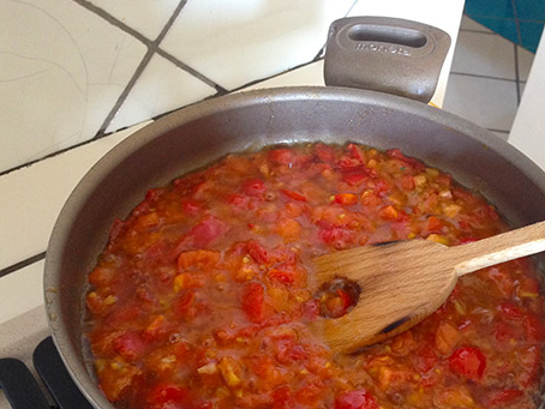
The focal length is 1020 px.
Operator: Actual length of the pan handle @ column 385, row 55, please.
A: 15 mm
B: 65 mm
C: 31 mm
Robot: B
